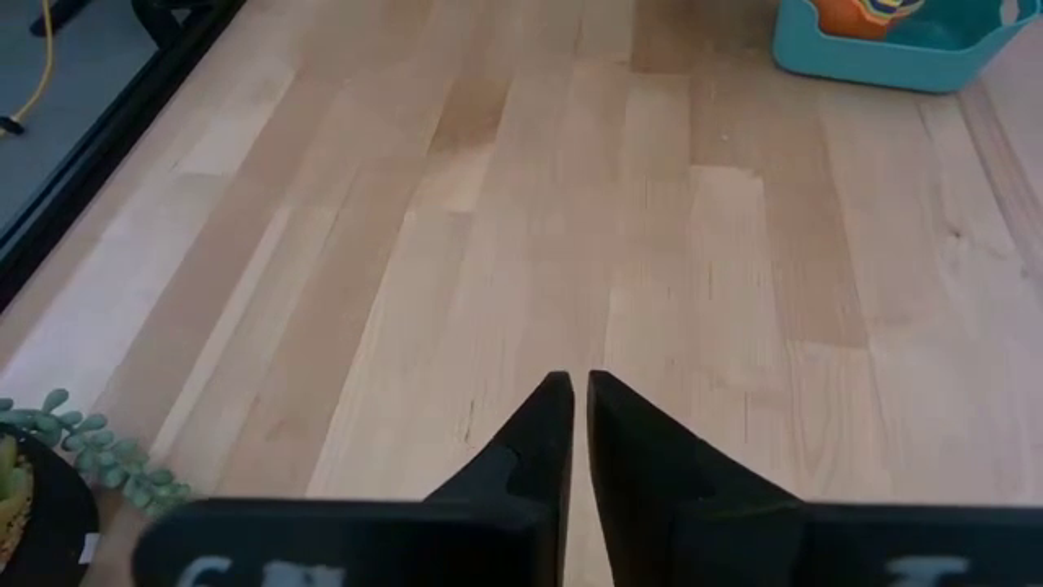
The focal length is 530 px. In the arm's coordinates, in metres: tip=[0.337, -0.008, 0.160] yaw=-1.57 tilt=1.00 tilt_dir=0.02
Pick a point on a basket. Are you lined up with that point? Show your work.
Basket: pixel (882, 48)
Where the gripper would land if it went straight down: (563, 556)
Offset right in the picture ≈ 0.228 m
Offset up in the picture ≈ 0.299 m
Picture right, in the arm's axes = (cos(yaw), sin(yaw)) = (cos(-1.57), sin(-1.57)) = (0.001, -1.000)
Picture up, in the arm's axes = (-sin(yaw), cos(yaw)) = (1.000, 0.001)
Move = offset right × picture right + offset up × picture up = 0.228 × (0.001, -1.000) + 0.299 × (1.000, 0.001) = (0.299, -0.228) m
Goal = tip + move = (0.337, -0.008) + (0.299, -0.228) = (0.636, -0.236) m
Distance to move = √(0.299² + (-0.228)²) = 0.376 m
Lined up (within 0.02 m)? 0.376 ≥ 0.02, so no
